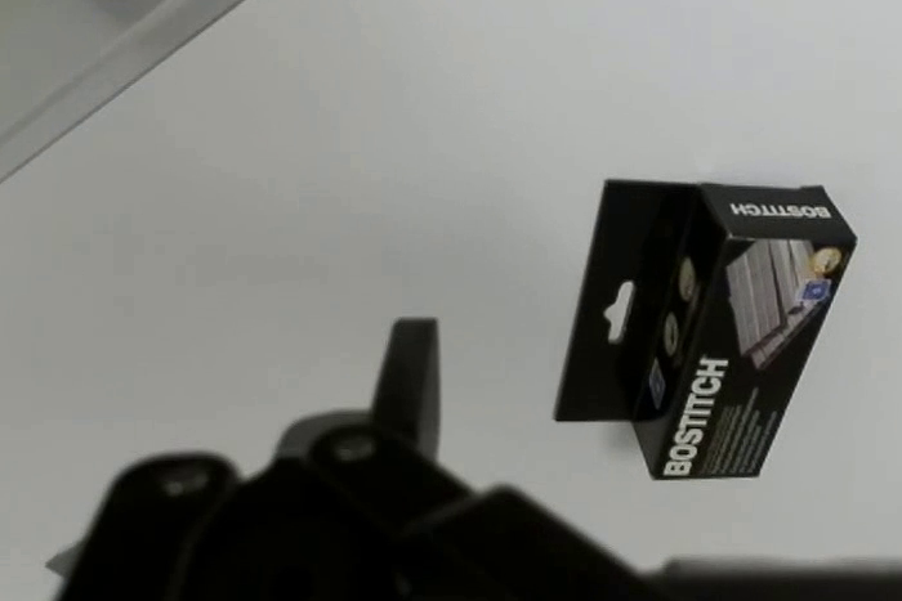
width of the black box near (x=691, y=345) (metres): 0.077
lens-to-black box near (x=691, y=345) distance (metres): 0.303
